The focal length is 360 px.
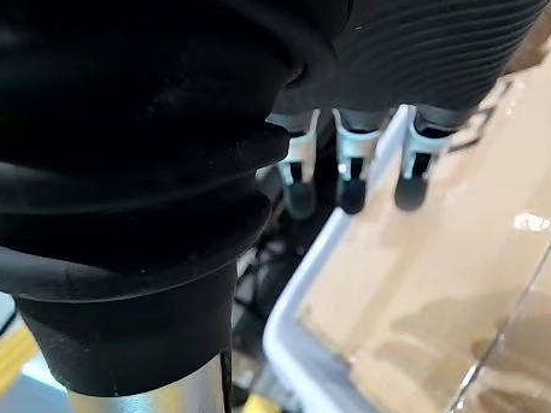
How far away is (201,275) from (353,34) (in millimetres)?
55

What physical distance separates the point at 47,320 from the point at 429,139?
0.115m

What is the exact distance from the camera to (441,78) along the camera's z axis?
8.6 centimetres

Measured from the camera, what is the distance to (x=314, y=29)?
0.063 metres

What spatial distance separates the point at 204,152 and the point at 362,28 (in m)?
0.041

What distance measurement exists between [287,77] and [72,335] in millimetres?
58

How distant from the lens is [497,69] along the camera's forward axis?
84mm

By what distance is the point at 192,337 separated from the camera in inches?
2.69

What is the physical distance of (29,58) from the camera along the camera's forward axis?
48 millimetres

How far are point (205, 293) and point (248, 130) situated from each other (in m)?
0.030

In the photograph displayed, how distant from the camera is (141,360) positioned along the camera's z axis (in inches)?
2.60

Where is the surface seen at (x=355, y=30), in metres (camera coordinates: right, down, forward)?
(0.016, -0.034, 0.075)

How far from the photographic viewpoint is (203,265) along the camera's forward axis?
0.199 ft

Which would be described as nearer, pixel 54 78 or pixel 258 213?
pixel 54 78

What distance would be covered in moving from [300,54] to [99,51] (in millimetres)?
31

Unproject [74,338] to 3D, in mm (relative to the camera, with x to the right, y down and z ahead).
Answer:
(-34, 23, 63)

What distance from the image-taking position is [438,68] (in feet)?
0.271

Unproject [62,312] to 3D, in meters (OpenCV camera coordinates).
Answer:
(-0.035, 0.018, 0.062)

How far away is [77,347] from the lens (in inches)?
2.52
